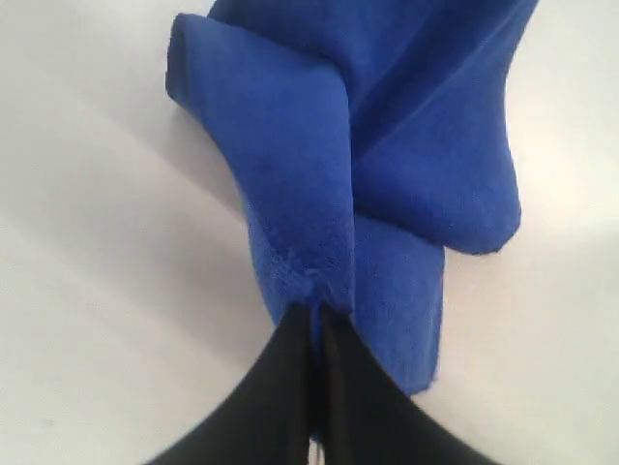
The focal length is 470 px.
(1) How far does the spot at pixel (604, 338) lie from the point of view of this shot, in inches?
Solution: 16.6 in from the camera.
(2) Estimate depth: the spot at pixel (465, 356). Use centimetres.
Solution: 37.2 cm.
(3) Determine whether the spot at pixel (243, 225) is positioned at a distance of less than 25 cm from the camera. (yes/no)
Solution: no
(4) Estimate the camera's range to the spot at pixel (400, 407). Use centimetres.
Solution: About 7.3 cm.
